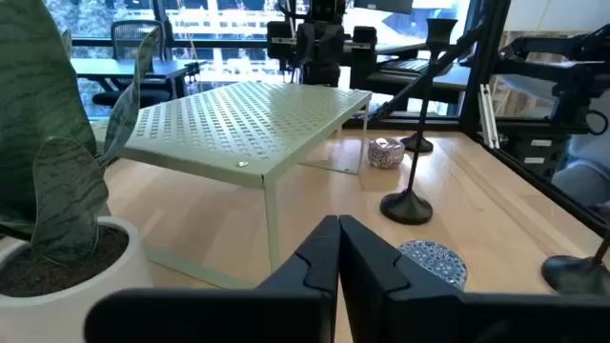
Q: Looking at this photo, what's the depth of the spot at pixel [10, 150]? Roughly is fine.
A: 6 in
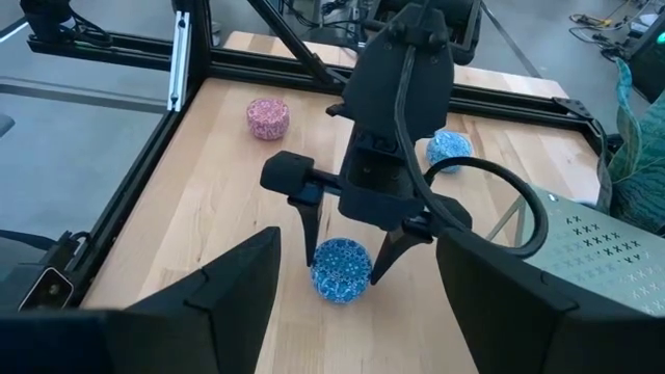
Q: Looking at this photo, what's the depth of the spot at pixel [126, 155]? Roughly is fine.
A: 59 in
